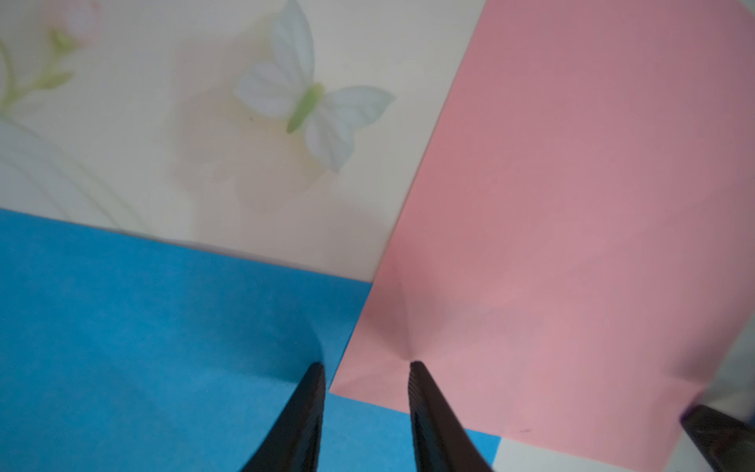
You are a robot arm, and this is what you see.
> If the camera stays put, does the blue paper at x=161, y=345 need to go right or left to end up horizontally centred?
A) left
B) right
B
> The gripper should steer clear of the blue paper at x=161, y=345. Does that mean moving down or up in the image?
A) down
B) up
A
